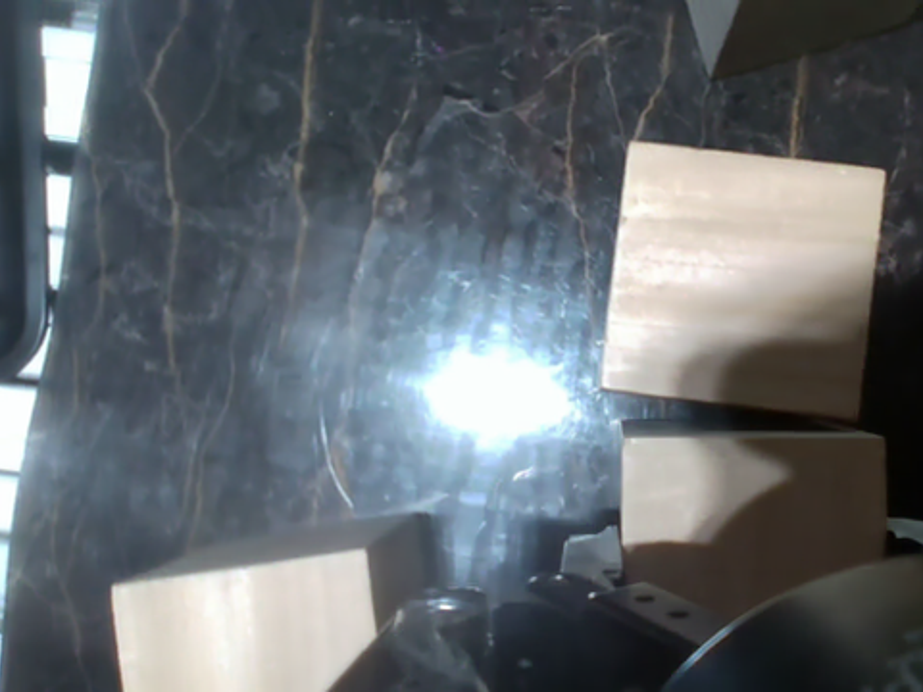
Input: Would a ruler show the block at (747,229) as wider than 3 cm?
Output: Yes.
